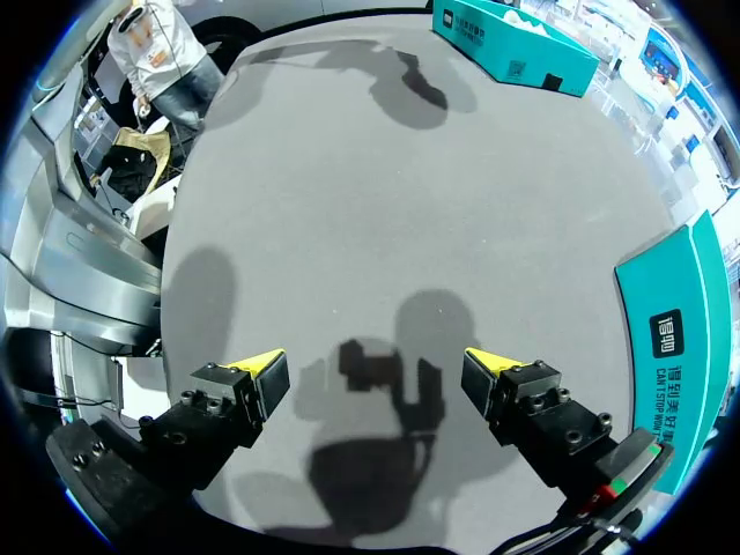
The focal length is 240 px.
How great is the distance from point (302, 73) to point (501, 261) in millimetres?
517

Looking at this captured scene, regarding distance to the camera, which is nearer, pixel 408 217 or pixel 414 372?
pixel 414 372

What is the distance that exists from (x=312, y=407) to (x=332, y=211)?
0.204 metres

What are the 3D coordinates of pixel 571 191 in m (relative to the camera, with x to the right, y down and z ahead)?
(0.276, -0.105, 0.251)

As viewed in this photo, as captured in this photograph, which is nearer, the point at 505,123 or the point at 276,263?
the point at 276,263

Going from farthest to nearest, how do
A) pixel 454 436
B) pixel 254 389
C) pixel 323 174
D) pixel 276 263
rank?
pixel 323 174
pixel 276 263
pixel 454 436
pixel 254 389

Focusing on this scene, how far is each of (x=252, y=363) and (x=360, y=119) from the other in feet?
1.110

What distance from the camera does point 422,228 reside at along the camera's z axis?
0.247 m

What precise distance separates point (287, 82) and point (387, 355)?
1.712 feet

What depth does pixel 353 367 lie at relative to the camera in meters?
0.208

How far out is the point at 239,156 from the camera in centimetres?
30.9

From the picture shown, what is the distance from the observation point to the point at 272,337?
0.727ft

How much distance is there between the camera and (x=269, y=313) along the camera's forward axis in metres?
0.229

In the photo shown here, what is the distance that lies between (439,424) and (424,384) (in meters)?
0.044

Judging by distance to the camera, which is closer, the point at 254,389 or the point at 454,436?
the point at 254,389

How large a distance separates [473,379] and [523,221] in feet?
0.722

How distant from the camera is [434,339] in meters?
0.212

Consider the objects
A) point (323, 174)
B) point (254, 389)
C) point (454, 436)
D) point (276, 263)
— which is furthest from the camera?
point (323, 174)

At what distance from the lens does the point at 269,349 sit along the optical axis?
0.218m

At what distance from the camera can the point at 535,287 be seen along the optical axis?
21.8 centimetres

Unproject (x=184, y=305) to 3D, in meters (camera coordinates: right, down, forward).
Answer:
(-0.241, 0.050, 0.238)

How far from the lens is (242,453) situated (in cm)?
17.8

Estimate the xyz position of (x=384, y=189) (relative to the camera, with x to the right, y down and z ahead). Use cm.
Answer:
(1.0, -8.7, 26.6)
